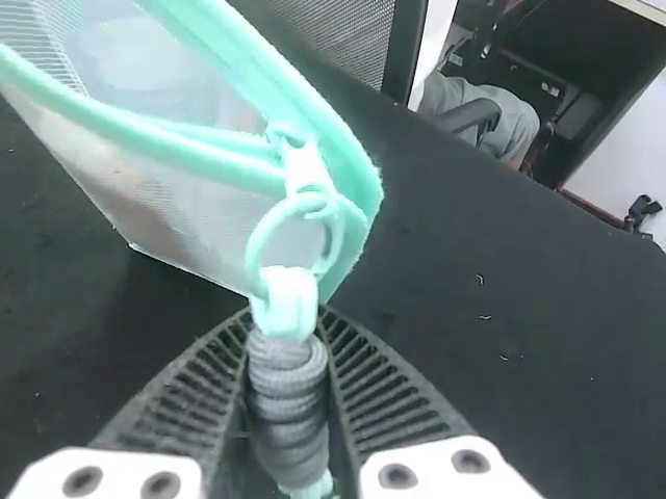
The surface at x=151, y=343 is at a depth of 25.8 centimetres.
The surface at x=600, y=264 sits 39.1 centimetres from the camera.
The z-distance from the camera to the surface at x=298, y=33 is 63.1 centimetres.
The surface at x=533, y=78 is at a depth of 151.1 centimetres.
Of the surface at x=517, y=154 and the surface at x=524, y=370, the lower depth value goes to the surface at x=524, y=370.
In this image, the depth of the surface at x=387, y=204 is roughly 37.9 centimetres.
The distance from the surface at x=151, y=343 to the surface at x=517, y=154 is 100.5 centimetres.
